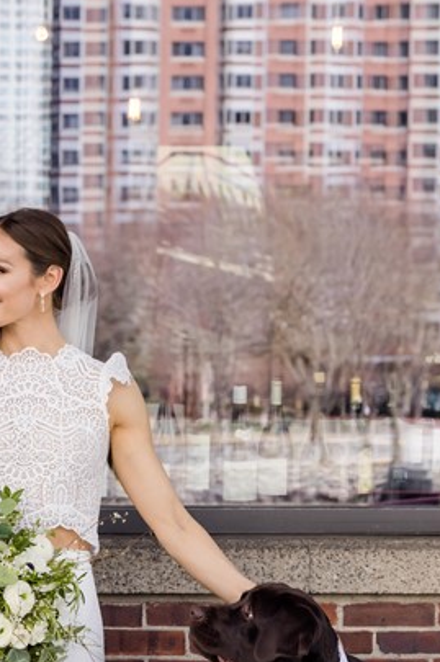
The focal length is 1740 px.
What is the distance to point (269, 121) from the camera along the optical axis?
28.7 feet

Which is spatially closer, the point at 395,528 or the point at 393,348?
the point at 395,528

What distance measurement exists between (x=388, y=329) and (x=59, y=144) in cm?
184

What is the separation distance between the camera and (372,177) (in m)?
8.81

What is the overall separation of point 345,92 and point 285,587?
5.20m

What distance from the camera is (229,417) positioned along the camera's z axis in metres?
8.00

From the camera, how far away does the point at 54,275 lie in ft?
13.6

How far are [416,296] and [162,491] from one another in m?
4.58

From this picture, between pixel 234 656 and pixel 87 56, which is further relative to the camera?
pixel 87 56

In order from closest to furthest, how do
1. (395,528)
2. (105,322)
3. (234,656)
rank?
(234,656)
(395,528)
(105,322)

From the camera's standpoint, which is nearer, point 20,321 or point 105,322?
point 20,321

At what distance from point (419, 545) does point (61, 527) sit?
1214 millimetres

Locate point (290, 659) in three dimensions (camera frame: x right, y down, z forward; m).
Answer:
(0.15, 0.72, 3.76)

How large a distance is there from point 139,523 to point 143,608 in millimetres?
317

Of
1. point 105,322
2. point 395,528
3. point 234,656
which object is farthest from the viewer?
point 105,322

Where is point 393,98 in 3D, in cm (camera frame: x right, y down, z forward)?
(85, -114, 877)

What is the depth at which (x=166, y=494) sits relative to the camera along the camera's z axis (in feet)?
13.8

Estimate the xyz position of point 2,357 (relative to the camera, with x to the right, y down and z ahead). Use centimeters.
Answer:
(-52, 6, 417)

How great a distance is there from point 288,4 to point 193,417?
2.19 meters

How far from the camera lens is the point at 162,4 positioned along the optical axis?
28.4 feet

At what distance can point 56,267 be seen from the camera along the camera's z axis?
13.6 feet

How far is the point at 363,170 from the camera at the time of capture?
8.79 m

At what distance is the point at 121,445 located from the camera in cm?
422
